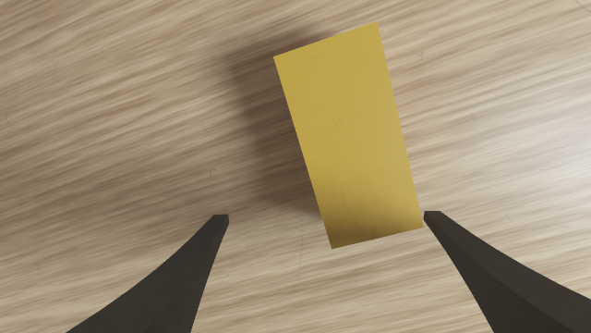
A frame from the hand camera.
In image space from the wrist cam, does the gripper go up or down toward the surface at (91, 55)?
Shift up.

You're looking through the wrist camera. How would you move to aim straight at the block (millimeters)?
That's 7 millimeters to the right and 42 millimeters up.

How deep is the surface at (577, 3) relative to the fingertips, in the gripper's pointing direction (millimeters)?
Estimated 19 millimeters.

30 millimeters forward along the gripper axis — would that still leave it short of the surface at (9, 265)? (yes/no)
No.

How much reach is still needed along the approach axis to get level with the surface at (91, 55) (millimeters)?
28 millimeters forward.

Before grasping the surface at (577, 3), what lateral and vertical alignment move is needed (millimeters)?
That's 102 millimeters to the right and 91 millimeters up.

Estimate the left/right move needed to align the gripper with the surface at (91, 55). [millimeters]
Maybe 113 millimeters to the left.

